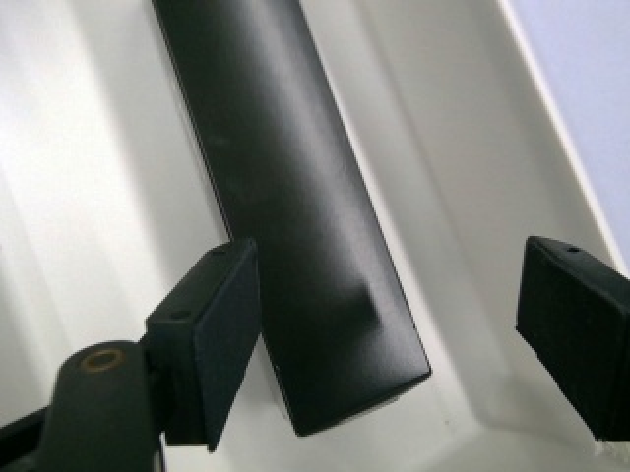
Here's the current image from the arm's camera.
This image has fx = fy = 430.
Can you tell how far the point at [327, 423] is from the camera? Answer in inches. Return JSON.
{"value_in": 5.1}

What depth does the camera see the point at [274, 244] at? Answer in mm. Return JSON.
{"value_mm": 135}

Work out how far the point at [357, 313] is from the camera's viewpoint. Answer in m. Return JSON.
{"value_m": 0.137}

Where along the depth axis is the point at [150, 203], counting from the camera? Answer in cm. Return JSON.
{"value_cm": 18.4}

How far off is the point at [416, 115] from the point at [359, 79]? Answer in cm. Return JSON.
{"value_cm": 3.5}

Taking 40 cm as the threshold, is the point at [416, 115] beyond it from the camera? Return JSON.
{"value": false}

